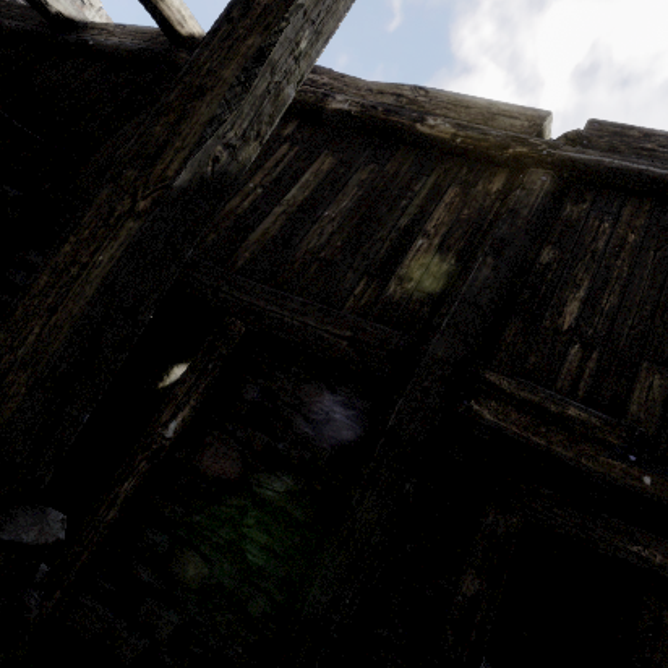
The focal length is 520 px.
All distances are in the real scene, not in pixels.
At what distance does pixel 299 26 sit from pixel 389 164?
3001mm

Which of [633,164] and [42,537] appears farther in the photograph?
[633,164]

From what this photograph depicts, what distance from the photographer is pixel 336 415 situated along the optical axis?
3706 mm

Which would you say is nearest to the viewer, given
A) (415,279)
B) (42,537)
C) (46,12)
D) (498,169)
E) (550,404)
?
(42,537)

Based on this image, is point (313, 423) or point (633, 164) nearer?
point (313, 423)

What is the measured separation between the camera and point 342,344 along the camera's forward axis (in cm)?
399

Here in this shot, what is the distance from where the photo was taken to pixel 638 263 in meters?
3.83

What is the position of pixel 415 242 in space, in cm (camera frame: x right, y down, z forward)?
(72, -79, 442)

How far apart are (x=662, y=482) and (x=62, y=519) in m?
3.19

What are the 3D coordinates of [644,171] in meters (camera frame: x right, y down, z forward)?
(2.65, -1.39, 4.18)

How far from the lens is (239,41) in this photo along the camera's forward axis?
2091 millimetres

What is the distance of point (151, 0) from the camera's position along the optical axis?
6.12 m

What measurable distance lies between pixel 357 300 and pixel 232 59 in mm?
2407

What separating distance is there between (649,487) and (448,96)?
4.20 meters

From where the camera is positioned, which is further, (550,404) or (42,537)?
(550,404)

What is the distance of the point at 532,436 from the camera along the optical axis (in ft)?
10.9

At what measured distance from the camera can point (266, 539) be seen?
11.2 feet

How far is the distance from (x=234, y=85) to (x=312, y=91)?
4.07 meters

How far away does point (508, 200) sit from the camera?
4.37 m

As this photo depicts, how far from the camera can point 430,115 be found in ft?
17.0

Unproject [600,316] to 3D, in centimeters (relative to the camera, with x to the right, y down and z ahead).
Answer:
(199, -13, 367)

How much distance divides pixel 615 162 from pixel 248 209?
11.0 ft

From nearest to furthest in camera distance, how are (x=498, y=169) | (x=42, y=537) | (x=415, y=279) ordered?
1. (x=42, y=537)
2. (x=415, y=279)
3. (x=498, y=169)
